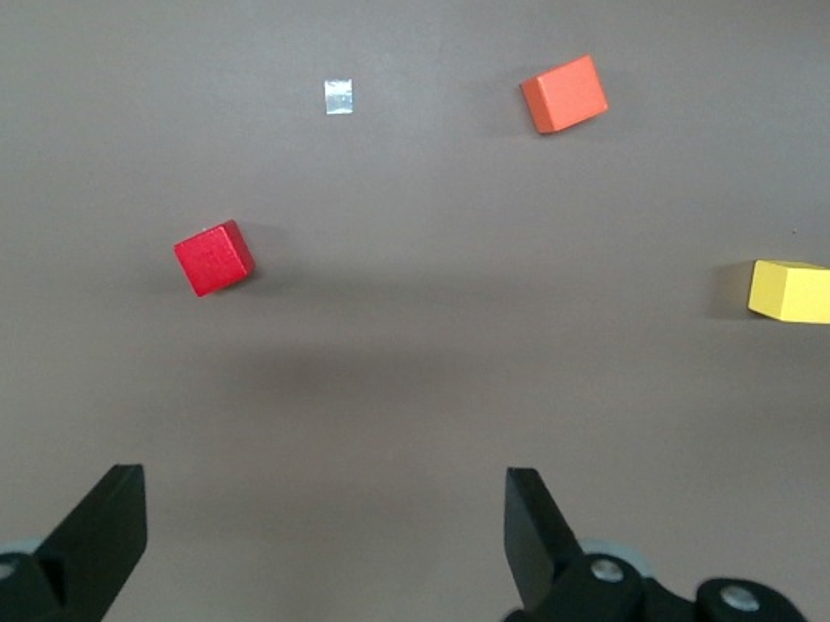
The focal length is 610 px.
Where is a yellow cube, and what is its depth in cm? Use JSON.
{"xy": [794, 291], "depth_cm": 53.7}
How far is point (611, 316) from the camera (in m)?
0.59
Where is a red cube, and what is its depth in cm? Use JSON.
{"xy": [213, 258], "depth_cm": 51.2}
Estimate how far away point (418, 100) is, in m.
0.55
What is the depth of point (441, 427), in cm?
60.2
